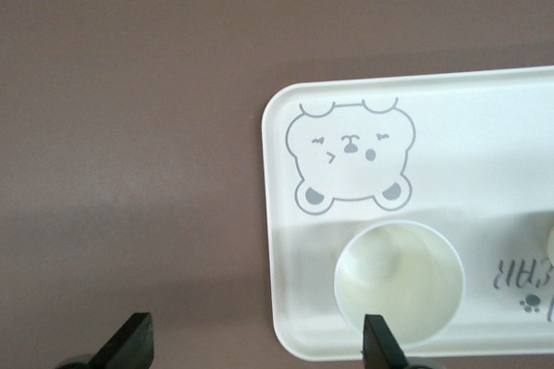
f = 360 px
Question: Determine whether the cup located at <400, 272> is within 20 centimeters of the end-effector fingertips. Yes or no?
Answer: yes

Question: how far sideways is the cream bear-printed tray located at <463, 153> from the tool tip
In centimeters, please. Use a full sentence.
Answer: The left-right offset of the cream bear-printed tray located at <463, 153> with respect to the end effector is 16 centimeters right.

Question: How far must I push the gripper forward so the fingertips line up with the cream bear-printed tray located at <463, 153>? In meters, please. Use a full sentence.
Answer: Depth-wise, along the approach, the cream bear-printed tray located at <463, 153> lies in front of the fingers by 0.13 meters.

